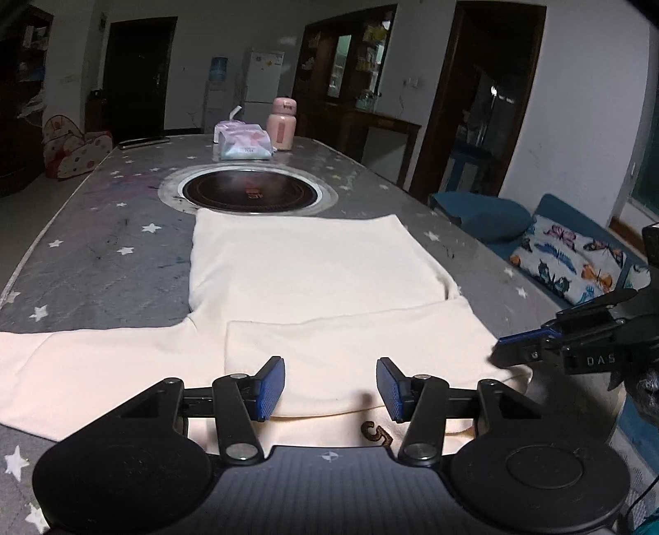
camera range to the round black hob at (251, 191): 49.1 centimetres
the shirt at (439, 343) z distance from camera: 24.3 centimetres
range to the small brown logo at (376, 434): 16.3 centimetres
depth margin point (230, 75) over the grey star-patterned table at (103, 255): 330.0 centimetres
point (492, 104) z distance from camera: 300.3 centimetres
the pink bottle at (281, 124) distance to camera: 72.7 centimetres
closest between the patterned cushion at (573, 259) and the tissue pack at (245, 144): the tissue pack
